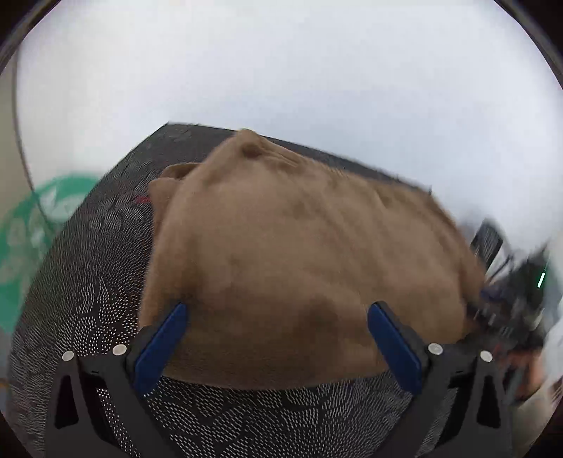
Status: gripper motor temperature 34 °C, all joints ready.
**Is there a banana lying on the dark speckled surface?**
No, there is no banana on the surface.

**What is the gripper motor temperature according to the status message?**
34 °C

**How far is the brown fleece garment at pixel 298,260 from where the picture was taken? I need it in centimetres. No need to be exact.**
Seen from the camera, the brown fleece garment at pixel 298,260 lies at a depth of 16 cm.

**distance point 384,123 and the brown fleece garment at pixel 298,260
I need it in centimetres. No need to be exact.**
Point 384,123 and the brown fleece garment at pixel 298,260 are 52 cm apart.

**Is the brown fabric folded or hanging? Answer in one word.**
Folded

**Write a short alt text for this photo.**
A brown piece of soft fabric lies on a dark speckled surface in front of blue-tipped gripper fingers.

